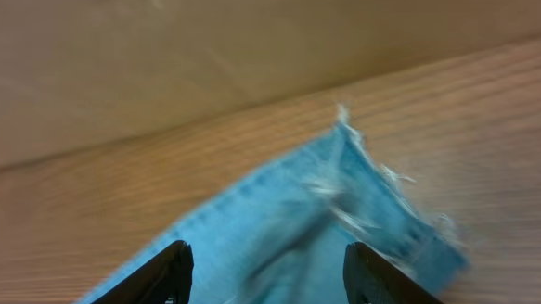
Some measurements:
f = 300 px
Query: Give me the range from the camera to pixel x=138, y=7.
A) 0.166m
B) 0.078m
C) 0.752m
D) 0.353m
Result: A
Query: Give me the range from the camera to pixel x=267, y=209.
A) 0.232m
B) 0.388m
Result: A
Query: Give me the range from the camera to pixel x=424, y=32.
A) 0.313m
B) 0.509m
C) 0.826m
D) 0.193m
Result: D
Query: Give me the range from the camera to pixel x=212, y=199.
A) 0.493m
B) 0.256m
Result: B
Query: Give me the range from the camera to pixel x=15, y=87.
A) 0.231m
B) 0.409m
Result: A
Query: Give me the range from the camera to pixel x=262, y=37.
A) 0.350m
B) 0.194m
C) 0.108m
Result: B
